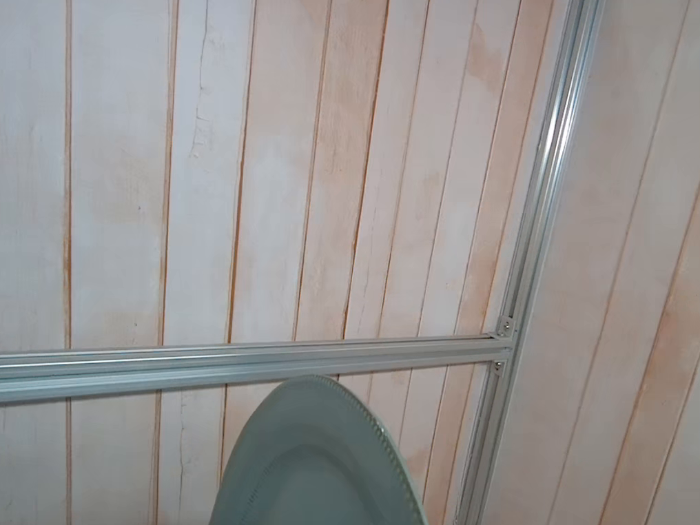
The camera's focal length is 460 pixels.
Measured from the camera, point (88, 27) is 17.2 inches away.
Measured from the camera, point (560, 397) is 25.3 inches away.
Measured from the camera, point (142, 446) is 19.8 inches away.
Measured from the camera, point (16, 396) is 16.0 inches away.
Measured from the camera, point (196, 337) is 20.2 inches away.
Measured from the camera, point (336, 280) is 22.7 inches away.
